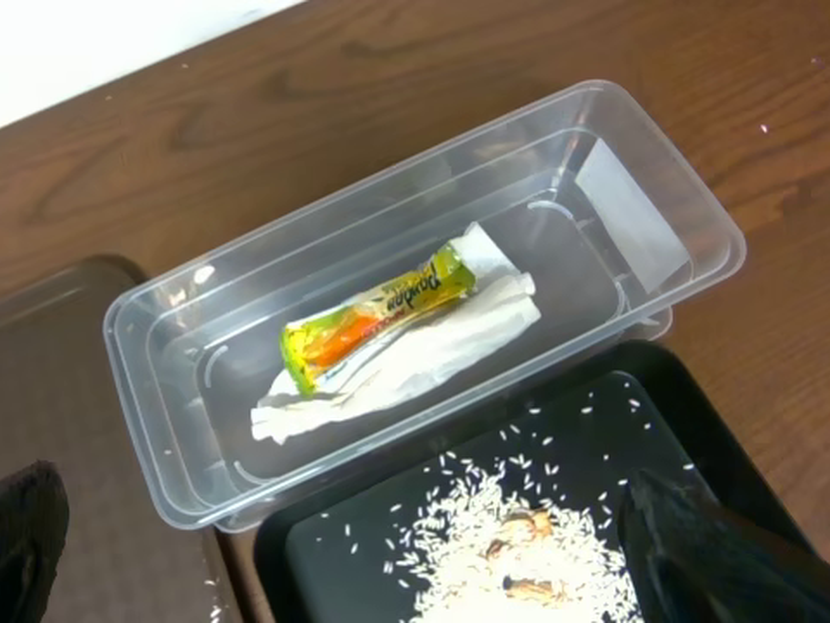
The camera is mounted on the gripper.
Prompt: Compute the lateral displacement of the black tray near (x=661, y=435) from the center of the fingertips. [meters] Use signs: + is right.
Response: 0.199

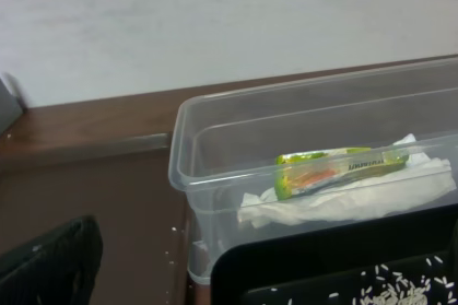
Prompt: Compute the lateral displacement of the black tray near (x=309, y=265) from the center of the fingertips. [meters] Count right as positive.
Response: 0.029

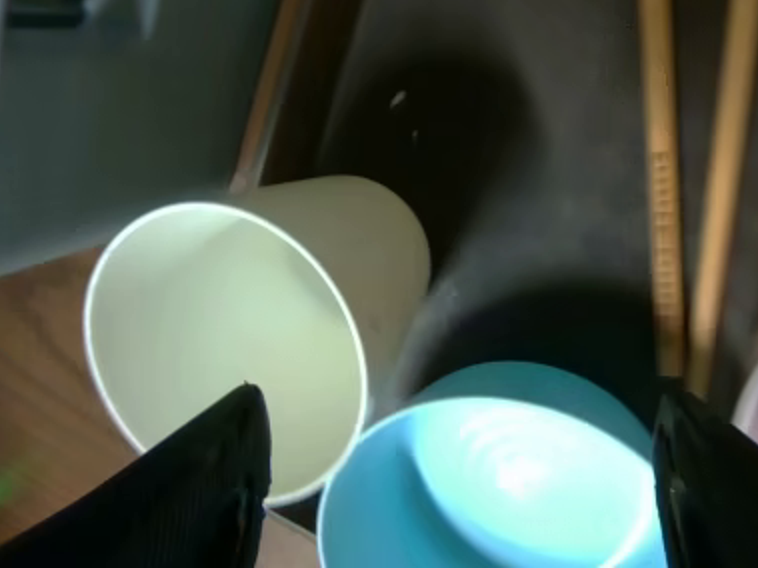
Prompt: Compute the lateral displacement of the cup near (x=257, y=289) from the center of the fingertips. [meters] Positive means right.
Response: -0.062

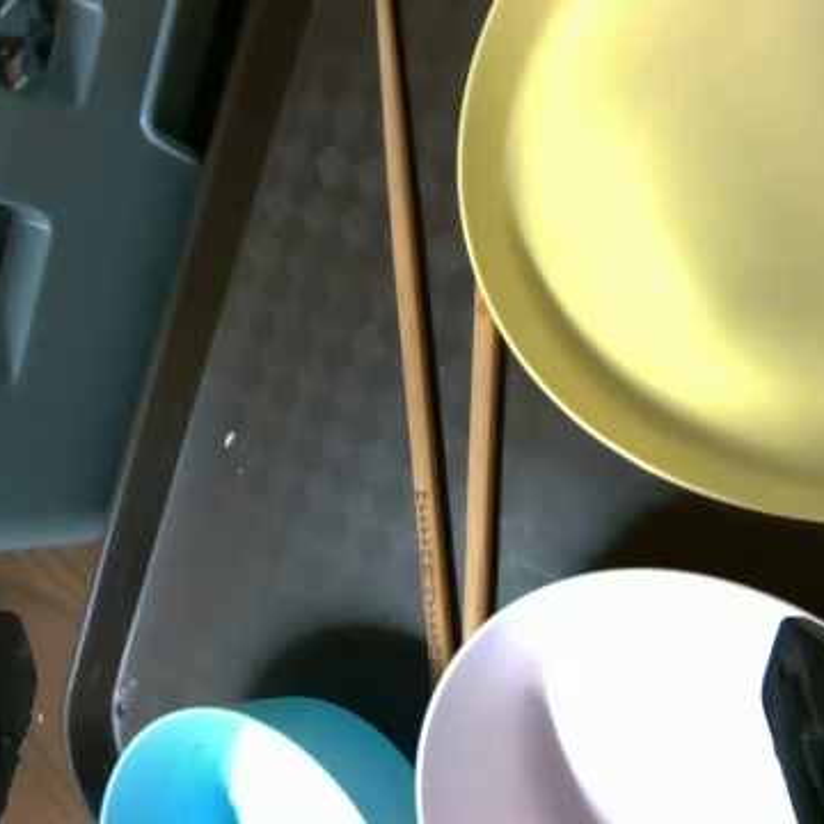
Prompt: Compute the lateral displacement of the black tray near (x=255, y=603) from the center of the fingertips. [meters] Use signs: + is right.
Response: -0.050

